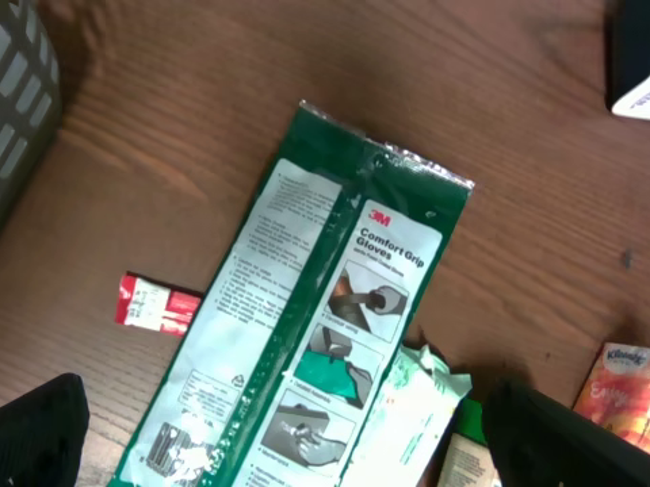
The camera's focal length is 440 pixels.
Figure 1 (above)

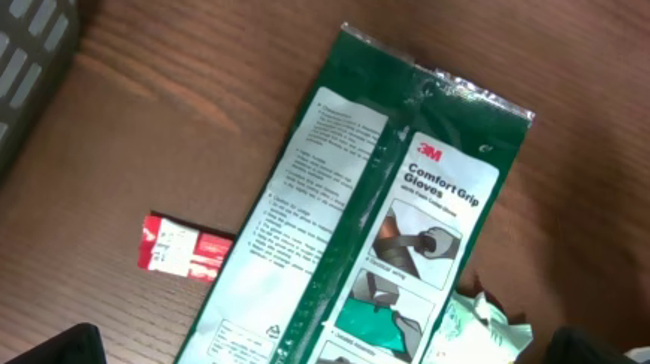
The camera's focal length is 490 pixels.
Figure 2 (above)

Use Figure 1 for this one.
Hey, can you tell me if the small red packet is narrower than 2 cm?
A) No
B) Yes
A
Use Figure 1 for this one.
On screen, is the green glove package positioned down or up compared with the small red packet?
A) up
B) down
B
